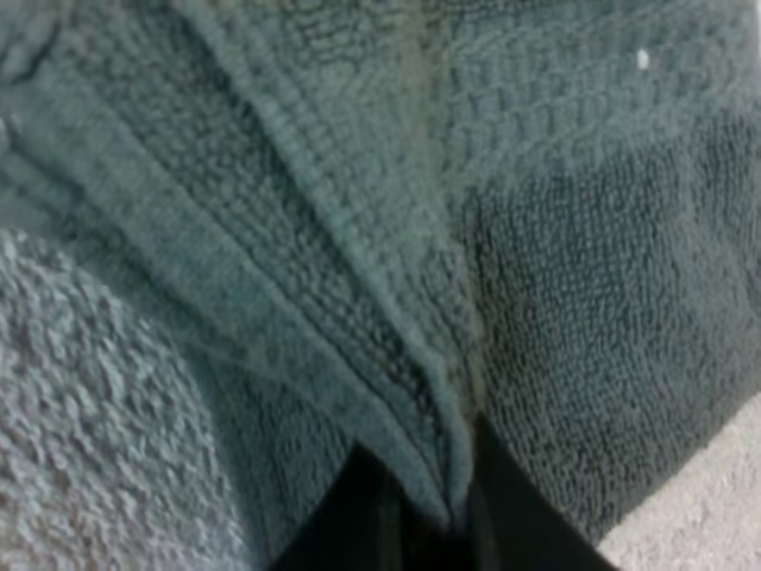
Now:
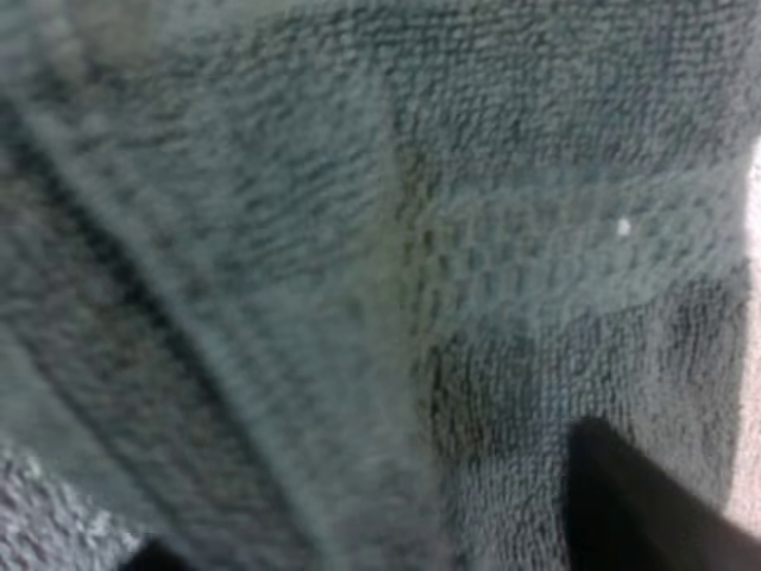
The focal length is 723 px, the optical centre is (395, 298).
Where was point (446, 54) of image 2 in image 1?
out of view
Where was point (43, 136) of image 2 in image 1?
out of view
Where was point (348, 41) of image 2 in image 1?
out of view
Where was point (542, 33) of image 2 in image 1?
out of view
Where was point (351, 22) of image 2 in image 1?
out of view
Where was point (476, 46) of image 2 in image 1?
out of view
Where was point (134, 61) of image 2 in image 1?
out of view
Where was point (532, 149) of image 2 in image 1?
out of view
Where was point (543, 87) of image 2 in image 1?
out of view
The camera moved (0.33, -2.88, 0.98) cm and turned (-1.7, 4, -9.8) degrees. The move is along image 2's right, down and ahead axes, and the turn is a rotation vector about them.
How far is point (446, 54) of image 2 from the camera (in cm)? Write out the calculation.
Same point in image 1: out of view, so can't triangulate
Depth: about 9.8 cm
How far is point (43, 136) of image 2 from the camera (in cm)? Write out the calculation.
Same point in image 1: out of view, so can't triangulate
Depth: about 7.8 cm
